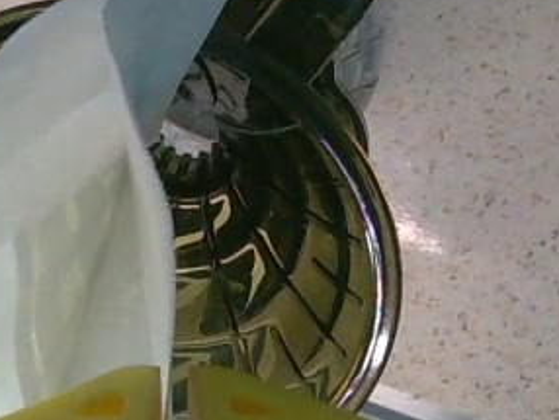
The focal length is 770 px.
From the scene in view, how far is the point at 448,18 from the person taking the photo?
286 millimetres

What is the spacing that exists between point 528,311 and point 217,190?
18.8 cm

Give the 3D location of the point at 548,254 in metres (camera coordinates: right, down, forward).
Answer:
(0.106, 0.017, 0.328)

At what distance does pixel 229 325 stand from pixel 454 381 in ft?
0.666

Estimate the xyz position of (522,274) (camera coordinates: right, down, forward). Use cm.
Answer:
(9.7, 2.5, 33.2)

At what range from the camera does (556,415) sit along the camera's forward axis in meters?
0.363

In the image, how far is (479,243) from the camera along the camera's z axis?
1.074 ft

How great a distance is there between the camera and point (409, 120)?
0.306 metres

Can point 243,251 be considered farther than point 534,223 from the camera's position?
No

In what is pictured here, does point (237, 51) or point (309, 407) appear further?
point (237, 51)

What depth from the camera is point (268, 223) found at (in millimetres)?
183

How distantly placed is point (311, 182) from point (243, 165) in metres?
0.041

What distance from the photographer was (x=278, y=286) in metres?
0.177

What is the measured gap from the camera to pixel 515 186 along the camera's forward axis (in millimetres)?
315

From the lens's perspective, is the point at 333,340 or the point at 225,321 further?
the point at 225,321

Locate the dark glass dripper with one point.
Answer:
(317, 229)

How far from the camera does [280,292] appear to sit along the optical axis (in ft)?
0.577

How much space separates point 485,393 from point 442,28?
0.166 meters
